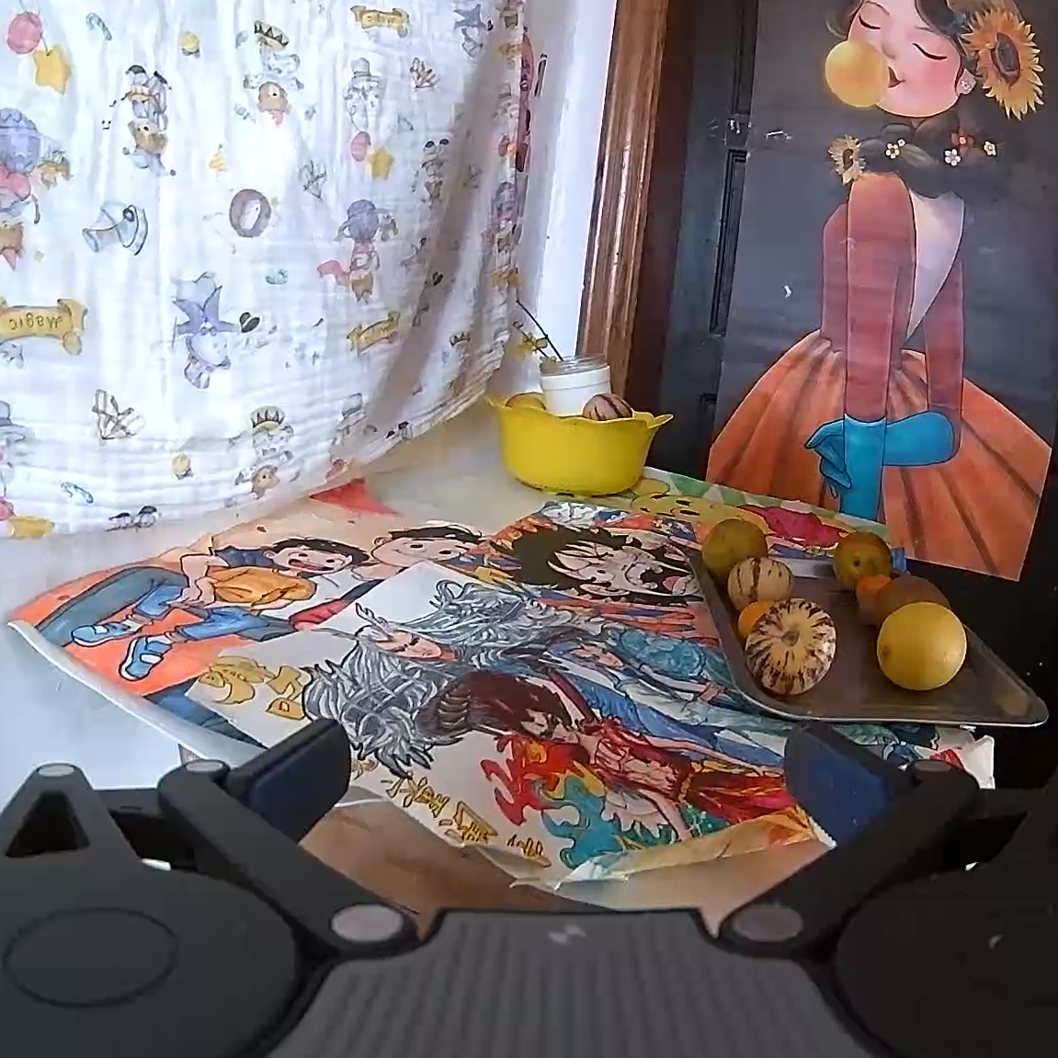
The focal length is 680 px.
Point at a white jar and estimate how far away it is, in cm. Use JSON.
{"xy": [574, 380], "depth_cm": 74.7}
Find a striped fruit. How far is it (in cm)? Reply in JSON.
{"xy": [763, 579], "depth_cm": 46.6}
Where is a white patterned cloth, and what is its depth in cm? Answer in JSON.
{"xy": [176, 201], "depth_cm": 32.7}
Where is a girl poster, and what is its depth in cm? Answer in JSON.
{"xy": [895, 343], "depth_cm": 98.3}
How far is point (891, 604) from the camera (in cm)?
44.0
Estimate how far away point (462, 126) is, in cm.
56.9
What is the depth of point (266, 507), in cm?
50.2
